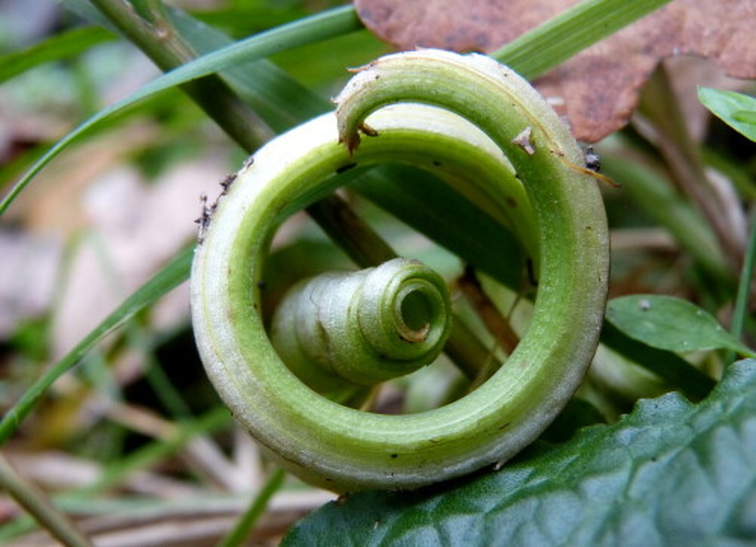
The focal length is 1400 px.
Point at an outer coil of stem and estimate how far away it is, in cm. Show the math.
Position in the image: (431, 147)
Opposite edges: (289, 467), (528, 86)
Apparent size = √((528 − 289)² + (467 − 86)²) = 450 px
True size ≈ 3.2 cm
Distance from the camera = focal length × true size ÷ apparent size = 1400 × 3.2 ÷ 450 = 10.0 cm
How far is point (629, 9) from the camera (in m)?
0.115
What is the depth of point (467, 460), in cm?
10.1
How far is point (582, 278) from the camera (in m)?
0.100
